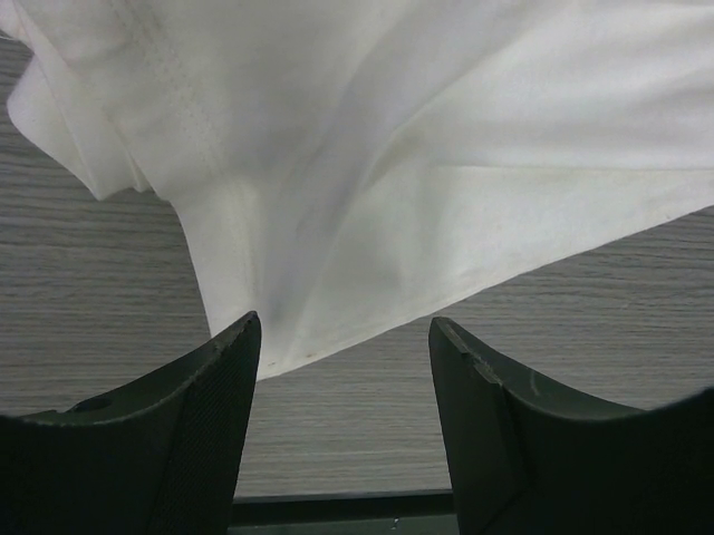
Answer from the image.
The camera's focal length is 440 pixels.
Q1. Looking at this photo, what's the depth of the spot at pixel (x=285, y=289)? (in meters) Round it.
A1. 0.16 m

Q2. Looking at this photo, what's the depth of the spot at pixel (x=47, y=292)? (in meters) Round it.
A2. 0.15 m

Q3. Looking at this photo, what's the depth of the spot at pixel (x=686, y=78)? (in meters) Round it.
A3. 0.15 m

Q4. Looking at this photo, what's the depth of the spot at pixel (x=285, y=431)? (in meters) Round it.
A4. 0.20 m

Q5. Looking at this photo, what's the depth of the spot at pixel (x=70, y=353)? (in meters) Round it.
A5. 0.16 m

Q6. Looking at this photo, what's the depth of the spot at pixel (x=560, y=115)? (in meters) Round it.
A6. 0.15 m

